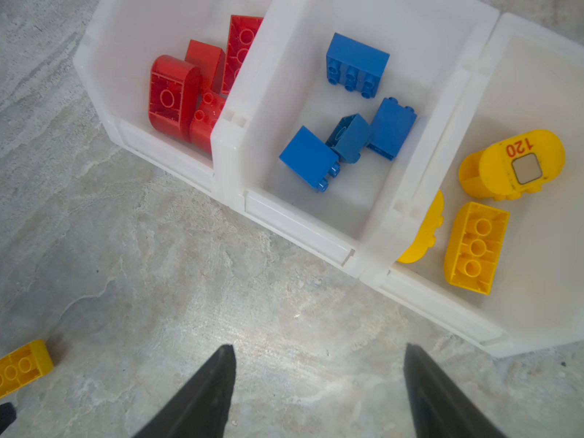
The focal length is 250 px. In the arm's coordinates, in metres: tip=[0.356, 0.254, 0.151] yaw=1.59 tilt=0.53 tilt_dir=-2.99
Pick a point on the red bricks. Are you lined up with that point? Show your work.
Red bricks: pixel (177, 90)
Going straight down, the gripper lands at: (328, 285)
Offset right in the image ≈ -0.127 m
Offset up in the image ≈ 0.161 m
Image right, in the arm's axes = (cos(yaw), sin(yaw)) = (cos(1.59), sin(1.59)) = (-0.019, 1.000)
Image up, in the arm's axes = (-sin(yaw), cos(yaw)) = (-1.000, -0.019)
Move = offset right × image right + offset up × image up = -0.127 × (-0.019, 1.000) + 0.161 × (-1.000, -0.019) = (-0.159, -0.130) m
Goal = tip + move = (0.356, 0.254) + (-0.159, -0.130) = (0.197, 0.124) m
Distance to move = √((-0.159)² + (-0.130)²) = 0.205 m
Lined up (within 0.02 m)? 0.205 ≥ 0.02, so no
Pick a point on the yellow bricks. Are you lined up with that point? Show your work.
Yellow bricks: pixel (477, 246)
Going straight down, the gripper lands at: (328, 285)
Offset right in the image ≈ 0.123 m
Offset up in the image ≈ 0.035 m
Image right, in the arm's axes = (cos(yaw), sin(yaw)) = (cos(1.59), sin(1.59)) = (-0.019, 1.000)
Image up, in the arm's axes = (-sin(yaw), cos(yaw)) = (-1.000, -0.019)
Move = offset right × image right + offset up × image up = 0.123 × (-0.019, 1.000) + 0.035 × (-1.000, -0.019) = (-0.037, 0.122) m
Goal = tip + move = (0.356, 0.254) + (-0.037, 0.122) = (0.319, 0.376) m
Distance to move = √((-0.037)² + 0.122²) = 0.127 m
Lined up (within 0.02 m)? 0.127 ≥ 0.02, so no
